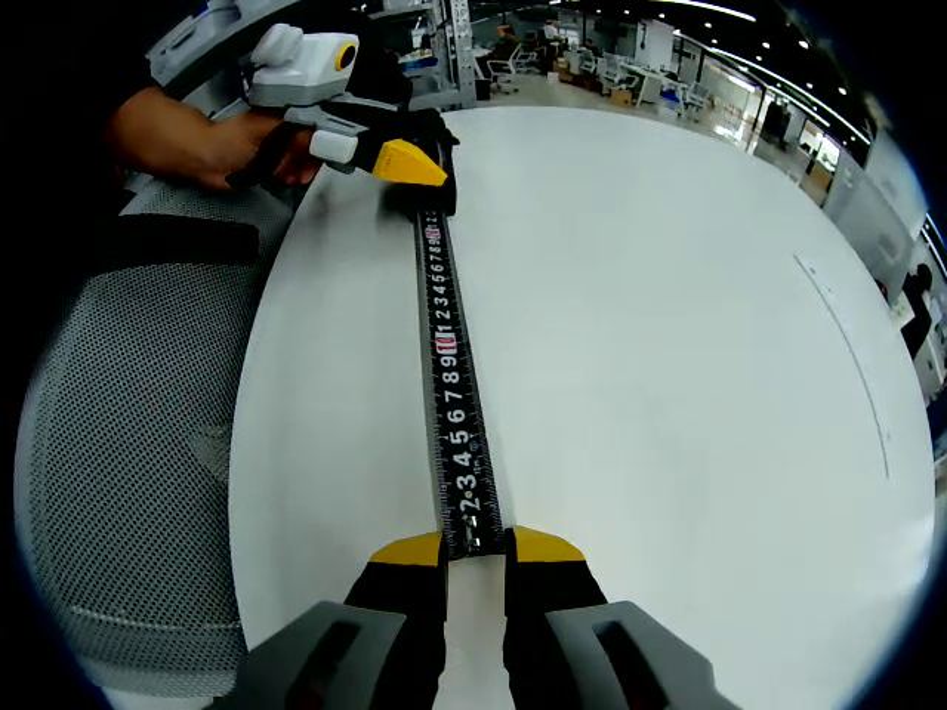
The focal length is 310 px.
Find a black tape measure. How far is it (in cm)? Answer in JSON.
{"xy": [471, 525], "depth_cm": 10.5}
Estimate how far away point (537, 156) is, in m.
0.261
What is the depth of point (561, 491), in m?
0.131
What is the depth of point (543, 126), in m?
0.307
